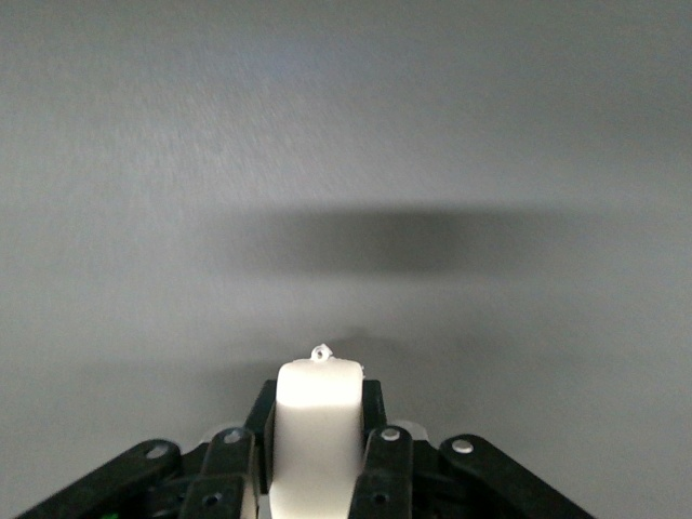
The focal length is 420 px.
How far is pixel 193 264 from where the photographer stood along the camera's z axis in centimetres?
18.3

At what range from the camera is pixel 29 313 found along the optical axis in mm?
184

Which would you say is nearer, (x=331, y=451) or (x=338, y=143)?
(x=331, y=451)

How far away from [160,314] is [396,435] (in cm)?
12.2

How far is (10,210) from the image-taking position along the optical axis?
0.575 feet

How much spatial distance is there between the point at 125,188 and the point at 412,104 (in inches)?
4.93

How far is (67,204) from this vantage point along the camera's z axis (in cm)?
17.6

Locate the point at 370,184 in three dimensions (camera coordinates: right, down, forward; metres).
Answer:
(0.009, -0.034, 0.179)

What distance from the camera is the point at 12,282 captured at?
18.1 centimetres

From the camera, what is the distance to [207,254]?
18.2cm

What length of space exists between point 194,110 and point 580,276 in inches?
7.21

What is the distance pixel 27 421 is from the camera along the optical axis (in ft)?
0.634

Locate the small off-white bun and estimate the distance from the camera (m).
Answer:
(317,427), 0.137 m

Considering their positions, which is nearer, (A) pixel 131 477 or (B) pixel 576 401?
(A) pixel 131 477

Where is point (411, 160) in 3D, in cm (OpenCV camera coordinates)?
(2.6, -4.4, 17.8)

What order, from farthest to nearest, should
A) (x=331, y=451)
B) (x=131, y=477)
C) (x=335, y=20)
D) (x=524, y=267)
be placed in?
(x=524, y=267), (x=335, y=20), (x=331, y=451), (x=131, y=477)

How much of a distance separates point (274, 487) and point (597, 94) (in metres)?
0.198

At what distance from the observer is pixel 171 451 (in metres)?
0.111
